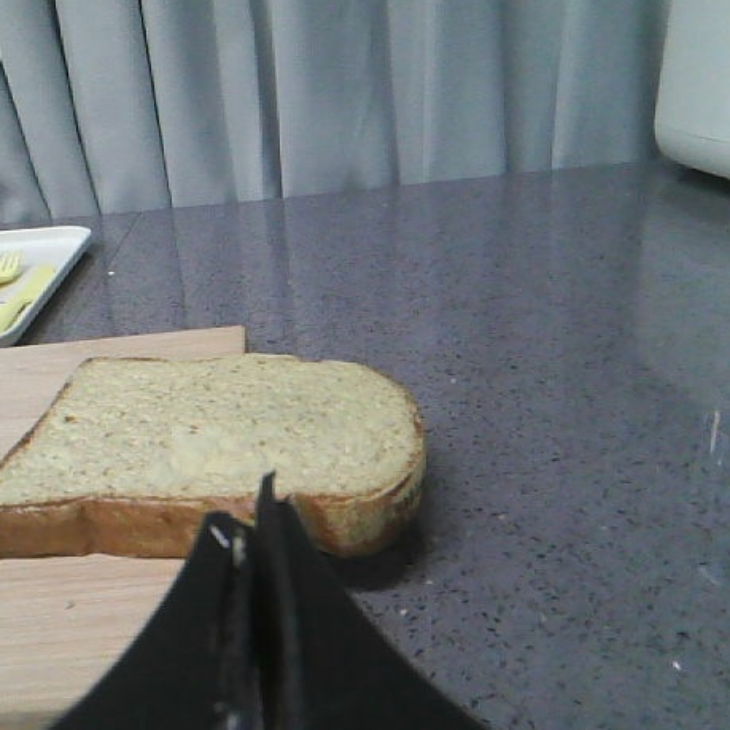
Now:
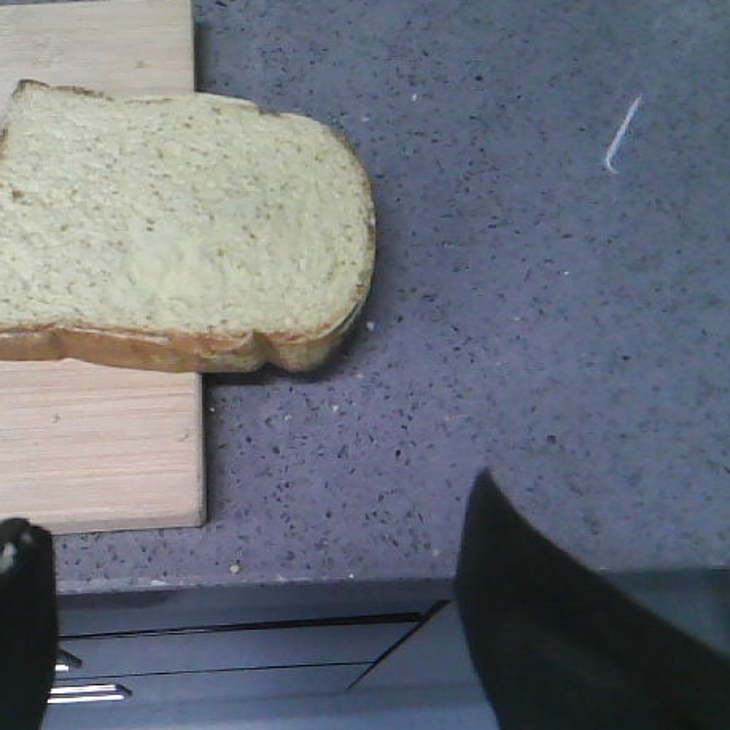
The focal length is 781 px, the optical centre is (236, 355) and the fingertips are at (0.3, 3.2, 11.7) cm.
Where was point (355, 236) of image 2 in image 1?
[401, 430]
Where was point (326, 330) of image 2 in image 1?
[377, 493]
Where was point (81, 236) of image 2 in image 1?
[124, 439]
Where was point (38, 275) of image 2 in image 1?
[76, 466]
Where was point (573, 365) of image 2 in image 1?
[685, 565]
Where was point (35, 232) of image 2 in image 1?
[80, 440]
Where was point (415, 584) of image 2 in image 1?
out of view
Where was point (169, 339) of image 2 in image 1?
[204, 503]
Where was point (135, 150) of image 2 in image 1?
[184, 387]
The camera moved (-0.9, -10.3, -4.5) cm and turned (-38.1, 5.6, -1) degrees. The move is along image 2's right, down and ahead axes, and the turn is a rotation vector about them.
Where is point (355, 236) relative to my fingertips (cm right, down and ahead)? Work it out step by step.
Match in image 1: (401, 430)
Lens distortion: small
Corrected for the turn = (401, 430) rotated by (38.1, -5.6, 1) degrees = (345, -138)
Parallax in y = -138 - 236 = -374 px
Pixels from centre = -138 - 355 = -493 px
Depth = (focal length * move down - pixels from centre * move ahead) / parallax = (781 * (-10.3) - (-493) * (-4.5)) / (-374) = (-8044.3 - 2218.5) / (-374) = -10262.8 / (-374) = 27.4 cm
Right of the camera = (x - centre x) * depth / focal length = (355 - 236) * 27.4 / 781 = 4.2 cm
Down from the camera = (y - centre y) * depth / focal length = (236 - 355) * 27.4 / 781 = -4.2 cm
From the fingertips = (right, down, depth) - fingertips = (4.2, -4.2, 27.4) - (0.3, 3.2, 11.7) = (3.9, -7.4, 15.7) cm
Is that point where the fingertips would close? no
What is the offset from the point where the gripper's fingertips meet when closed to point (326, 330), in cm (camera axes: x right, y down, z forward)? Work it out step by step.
Match in image 1: (377, 493)
Lens distortion: small
Corrected for the turn = (377, 493) rotated by (38.1, -5.6, 1) degrees = (310, -58)
Parallax in y = -58 - 330 = -388 px
Pixels from centre = -58 - 355 = -413 px
Depth = (focal length * move down - pixels from centre * move ahead) / parallax = (781 * (-10.3) - (-413) * (-4.5)) / (-388) = (-8044.3 - 1858.5) / (-388) = -9902.8 / (-388) = 25.5 cm
Right of the camera = (x - centre x) * depth / focal length = (326 - 236) * 25.5 / 781 = 2.9 cm
Down from the camera = (y - centre y) * depth / focal length = (330 - 355) * 25.5 / 781 = -0.8 cm
From the fingertips = (right, down, depth) - fingertips = (2.9, -0.8, 25.5) - (0.3, 3.2, 11.7) = (2.6, -4.0, 13.8) cm
Is that point where the fingertips would close? no
